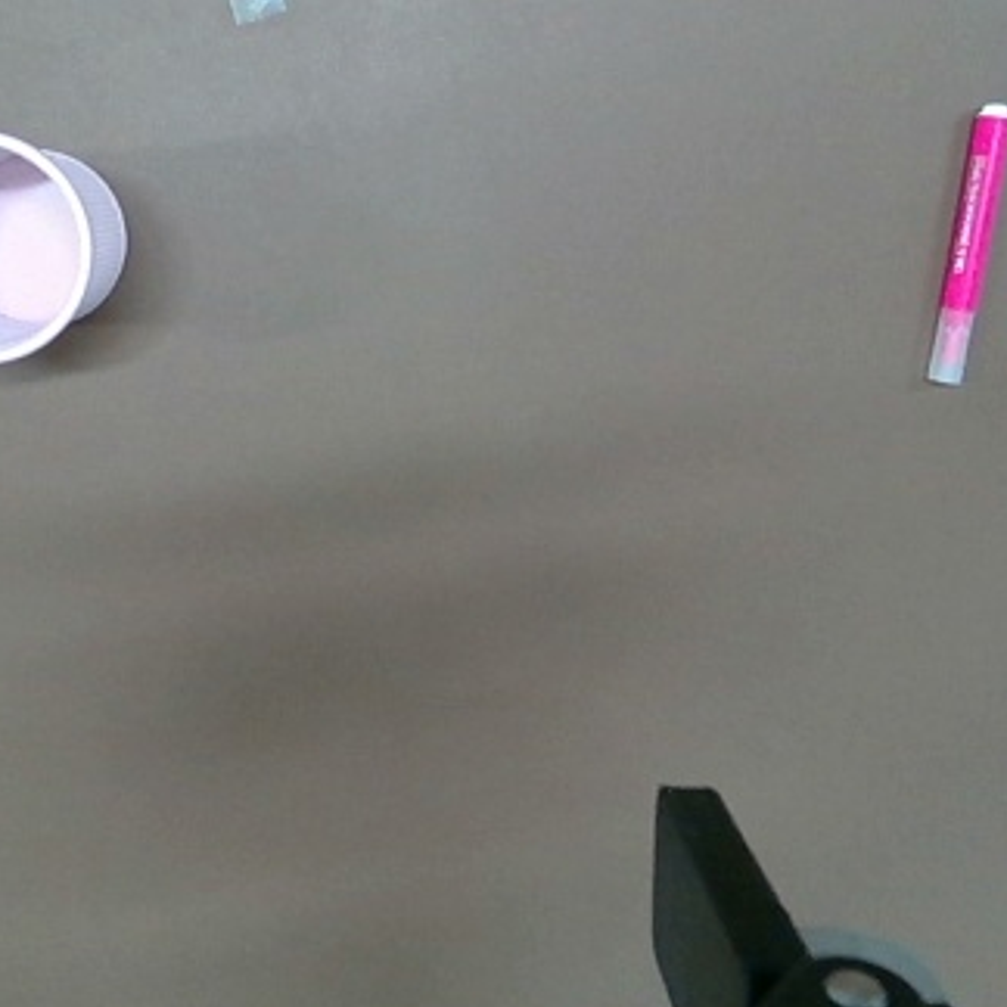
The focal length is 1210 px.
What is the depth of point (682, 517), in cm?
58.1
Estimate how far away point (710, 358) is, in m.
0.570
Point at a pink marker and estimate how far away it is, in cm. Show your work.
Pixel: (986, 156)
Opposite edges: (944, 384), (998, 103)
Size in the image = √((998 - 944)² + (384 - 103)²) = 286 px
True size ≈ 13.2 cm
Depth = focal length · true size / size in the image = 1210 · 13.2 / 286 = 55.8 cm
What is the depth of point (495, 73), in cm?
54.9
